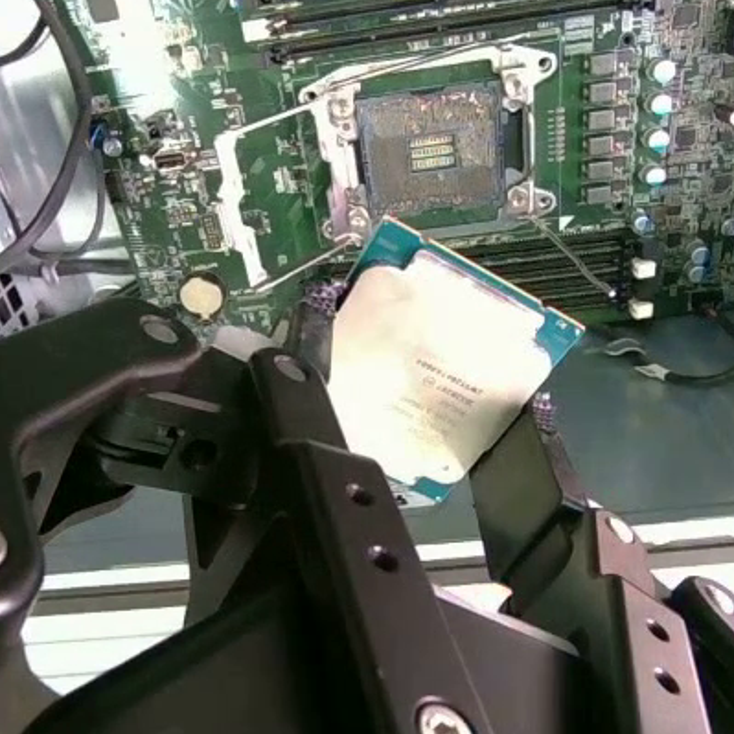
> To tow the green circuit board at x=481, y=114 closer to the centre of the photo, which side of it should the rope be tied to, left or right?
left
> If the camera pans steadily, which direction, right or left, keeps the green circuit board at x=481, y=114 in view the longest?
right
